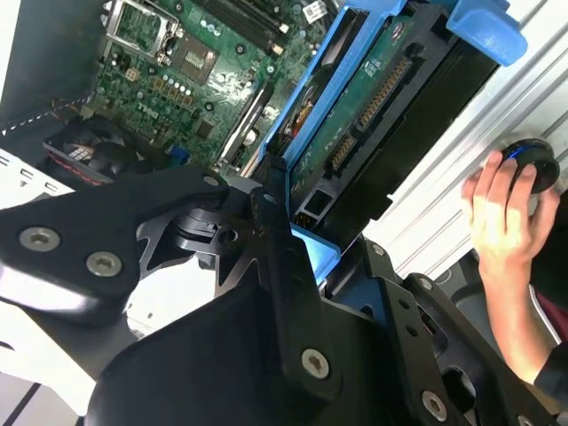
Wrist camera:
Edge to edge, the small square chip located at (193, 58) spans 0.041 metres.
